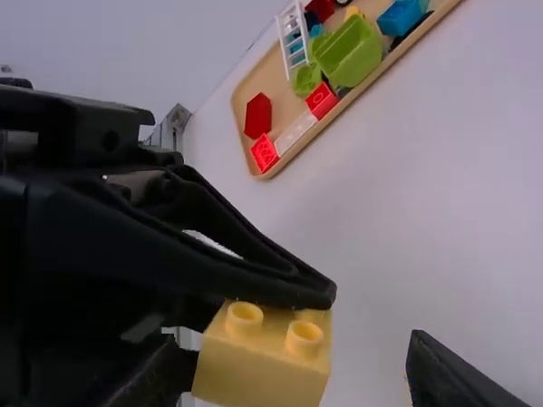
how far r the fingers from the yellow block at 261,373 0.5 inches
